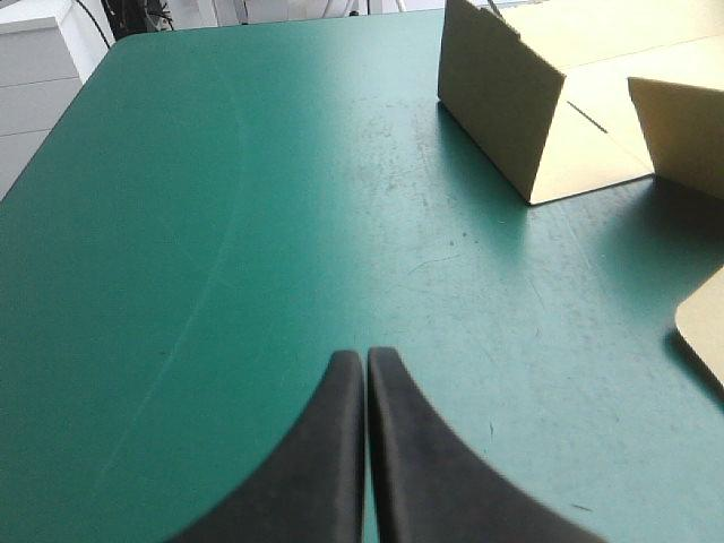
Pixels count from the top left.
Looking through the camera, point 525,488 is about 26.7 cm away.
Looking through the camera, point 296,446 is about 8.1 cm away.
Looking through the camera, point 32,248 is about 42.1 cm away.
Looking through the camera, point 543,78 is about 36.3 cm away.
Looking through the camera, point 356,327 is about 34.3 cm away.
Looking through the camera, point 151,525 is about 26.5 cm away.
